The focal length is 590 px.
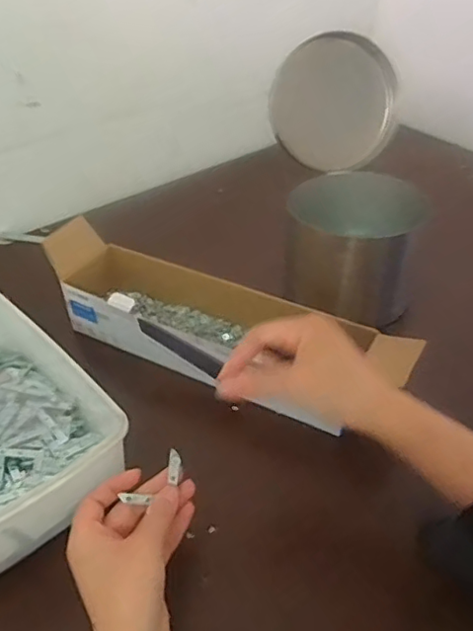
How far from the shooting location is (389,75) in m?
0.71

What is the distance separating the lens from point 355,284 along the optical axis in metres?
0.65

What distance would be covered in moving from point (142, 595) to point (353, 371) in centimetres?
20.3

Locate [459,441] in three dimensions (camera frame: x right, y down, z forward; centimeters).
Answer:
(15.0, 8.5, 39.0)

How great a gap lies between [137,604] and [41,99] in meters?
0.68

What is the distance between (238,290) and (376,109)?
28.7 centimetres

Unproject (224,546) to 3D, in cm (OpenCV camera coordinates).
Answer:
(-0.9, 18.5, 46.3)

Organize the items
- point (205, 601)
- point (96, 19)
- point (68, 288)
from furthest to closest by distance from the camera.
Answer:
point (96, 19)
point (68, 288)
point (205, 601)

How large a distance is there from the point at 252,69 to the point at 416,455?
2.535ft

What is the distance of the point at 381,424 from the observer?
403mm

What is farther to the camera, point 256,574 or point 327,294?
point 327,294

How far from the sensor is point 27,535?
441 millimetres

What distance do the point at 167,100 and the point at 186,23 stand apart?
0.366 ft

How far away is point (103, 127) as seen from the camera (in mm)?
883

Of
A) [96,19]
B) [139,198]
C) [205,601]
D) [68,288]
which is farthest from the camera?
[139,198]

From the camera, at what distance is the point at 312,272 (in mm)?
662

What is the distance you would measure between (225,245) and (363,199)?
28.5 centimetres

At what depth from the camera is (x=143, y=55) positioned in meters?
0.88

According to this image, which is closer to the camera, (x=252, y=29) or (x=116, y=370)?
(x=116, y=370)

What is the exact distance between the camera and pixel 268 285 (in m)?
0.97

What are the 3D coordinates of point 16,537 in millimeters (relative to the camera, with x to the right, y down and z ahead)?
(-165, 167, 436)

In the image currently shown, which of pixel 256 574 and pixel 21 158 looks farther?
pixel 21 158

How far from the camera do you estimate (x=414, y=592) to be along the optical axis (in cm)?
41.8
